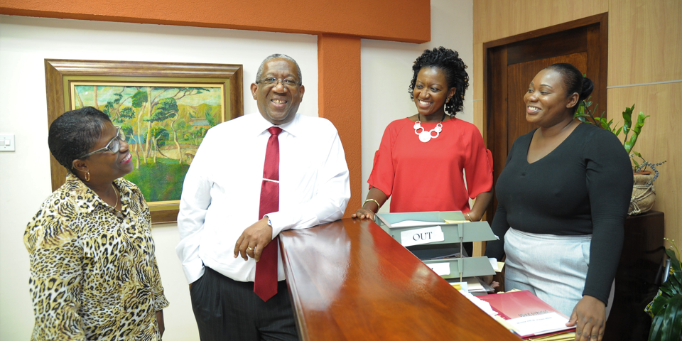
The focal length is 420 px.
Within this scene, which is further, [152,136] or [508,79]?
[508,79]

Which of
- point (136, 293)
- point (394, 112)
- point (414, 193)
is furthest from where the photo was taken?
point (394, 112)

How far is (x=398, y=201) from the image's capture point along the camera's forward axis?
7.12 ft

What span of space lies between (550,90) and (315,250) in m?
1.13

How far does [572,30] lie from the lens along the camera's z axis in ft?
10.6

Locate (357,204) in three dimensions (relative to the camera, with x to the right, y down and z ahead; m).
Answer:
(0.14, 0.29, 3.64)

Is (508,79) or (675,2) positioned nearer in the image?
(675,2)

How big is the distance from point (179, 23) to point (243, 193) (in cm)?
206

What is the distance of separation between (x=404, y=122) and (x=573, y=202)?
3.17 ft

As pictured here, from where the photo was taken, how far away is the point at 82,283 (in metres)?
1.30

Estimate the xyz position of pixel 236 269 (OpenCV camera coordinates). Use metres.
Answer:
(-0.37, 0.36, 1.52)

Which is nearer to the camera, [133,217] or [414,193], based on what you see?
[133,217]

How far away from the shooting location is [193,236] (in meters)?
1.67

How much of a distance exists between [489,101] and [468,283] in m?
2.91

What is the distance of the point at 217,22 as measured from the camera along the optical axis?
309 centimetres

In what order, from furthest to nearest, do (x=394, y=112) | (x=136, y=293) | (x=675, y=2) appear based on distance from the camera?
(x=394, y=112), (x=675, y=2), (x=136, y=293)

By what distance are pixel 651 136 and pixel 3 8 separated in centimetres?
415

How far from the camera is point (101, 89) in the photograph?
9.74 ft

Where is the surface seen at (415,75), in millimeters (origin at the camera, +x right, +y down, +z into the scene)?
(412, -526, 2338)

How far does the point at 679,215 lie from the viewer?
8.43ft

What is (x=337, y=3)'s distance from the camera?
3.38 meters

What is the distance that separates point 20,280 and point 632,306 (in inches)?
154

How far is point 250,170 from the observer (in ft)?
5.23
